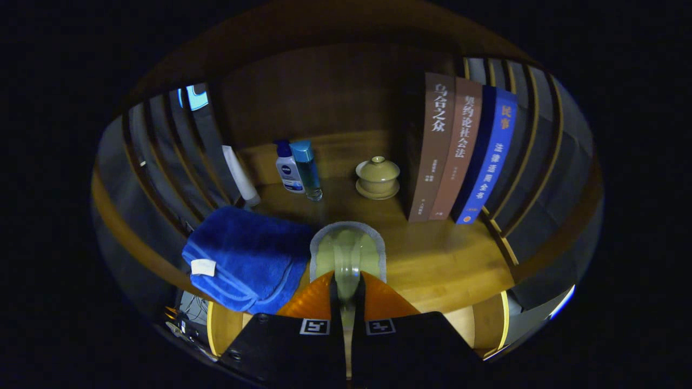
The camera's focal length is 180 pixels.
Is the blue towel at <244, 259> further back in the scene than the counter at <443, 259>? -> no
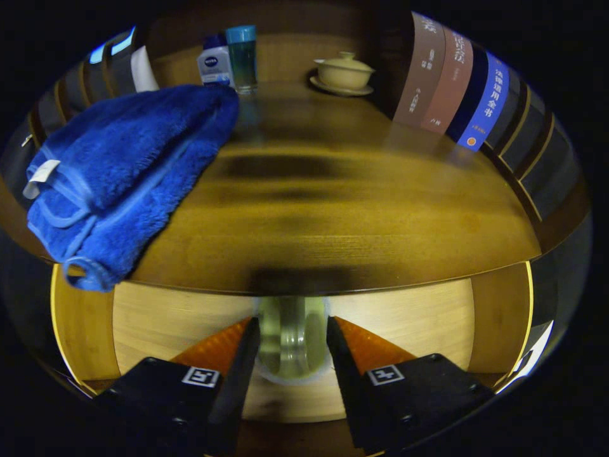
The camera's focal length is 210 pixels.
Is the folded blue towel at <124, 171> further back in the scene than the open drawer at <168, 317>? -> no
